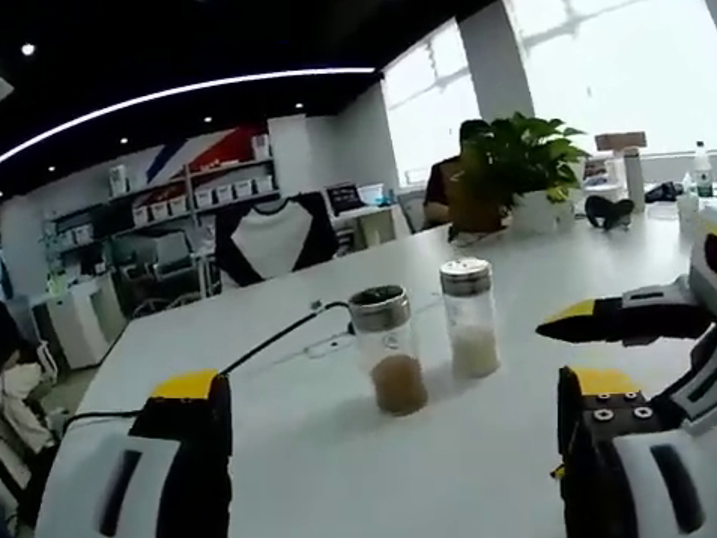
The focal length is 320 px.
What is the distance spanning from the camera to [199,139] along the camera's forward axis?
14.497 feet

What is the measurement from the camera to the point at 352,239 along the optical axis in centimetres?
414.1

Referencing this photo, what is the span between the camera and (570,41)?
1550mm

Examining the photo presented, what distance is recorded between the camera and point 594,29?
51.87 inches

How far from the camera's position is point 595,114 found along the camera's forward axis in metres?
1.660

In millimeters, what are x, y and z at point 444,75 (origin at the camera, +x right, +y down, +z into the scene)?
(907, -2126, 2937)

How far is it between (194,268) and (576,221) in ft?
13.795

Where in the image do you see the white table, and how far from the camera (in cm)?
[358, 492], 20.8 cm

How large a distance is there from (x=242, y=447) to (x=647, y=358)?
43.1cm

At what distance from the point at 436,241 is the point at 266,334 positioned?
0.696 metres

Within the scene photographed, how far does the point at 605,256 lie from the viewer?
1.687ft

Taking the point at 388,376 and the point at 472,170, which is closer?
the point at 388,376

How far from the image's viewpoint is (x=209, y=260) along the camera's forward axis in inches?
127.29

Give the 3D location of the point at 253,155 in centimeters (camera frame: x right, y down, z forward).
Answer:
(-174.6, -177.8, 470.3)

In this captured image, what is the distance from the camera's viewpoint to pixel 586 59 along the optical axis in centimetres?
150.7

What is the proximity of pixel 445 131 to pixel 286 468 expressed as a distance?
3616 millimetres

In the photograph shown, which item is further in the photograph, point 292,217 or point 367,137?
point 367,137

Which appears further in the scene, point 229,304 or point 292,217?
point 292,217
